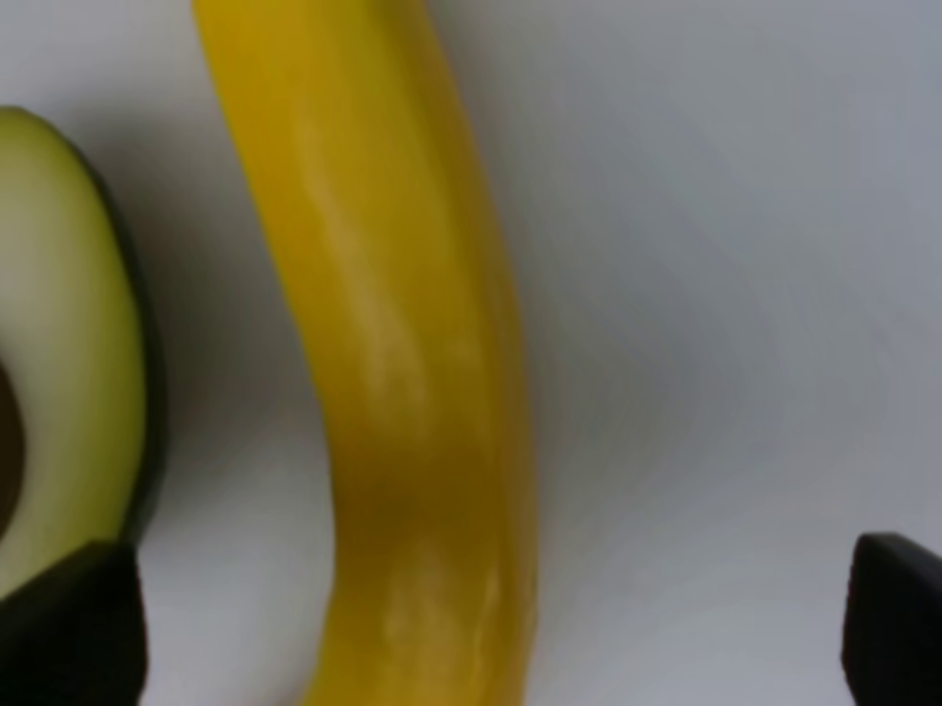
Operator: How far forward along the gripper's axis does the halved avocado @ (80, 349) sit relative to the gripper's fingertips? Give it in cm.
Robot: 2 centimeters.
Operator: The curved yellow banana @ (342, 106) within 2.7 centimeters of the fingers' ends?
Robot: no
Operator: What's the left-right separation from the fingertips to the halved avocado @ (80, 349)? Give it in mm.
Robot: 60 millimeters left to line up with the halved avocado @ (80, 349).
